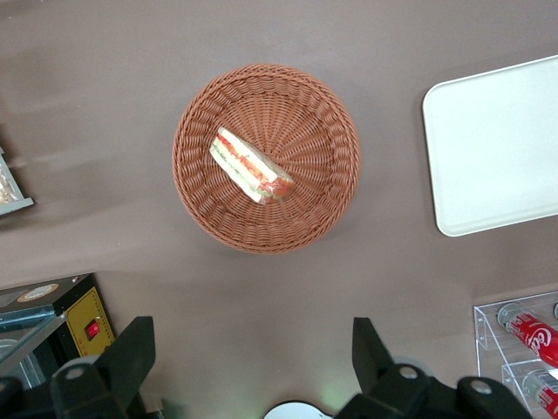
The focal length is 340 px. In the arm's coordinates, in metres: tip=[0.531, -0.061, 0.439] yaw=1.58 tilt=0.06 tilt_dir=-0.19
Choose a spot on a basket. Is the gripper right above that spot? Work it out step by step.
Basket: at (275, 106)
Spot straight below the gripper: (274, 196)
Offset right in the picture ≈ 0.002 m
Offset up in the picture ≈ 0.134 m
Picture right, in the arm's axes = (cos(yaw), sin(yaw)) = (cos(1.58), sin(1.58)) = (-0.009, 1.000)
Picture up, in the arm's axes = (-sin(yaw), cos(yaw)) = (-1.000, -0.009)
Move = offset right × picture right + offset up × picture up = 0.002 × (-0.009, 1.000) + 0.134 × (-1.000, -0.009) = (-0.134, 0.001) m
Goal = tip + move = (0.531, -0.061) + (-0.134, 0.001) = (0.397, -0.060) m
Distance to move = √((-0.134)² + 0.001²) = 0.134 m
Lined up (within 0.02 m)? 0.134 ≥ 0.02, so no
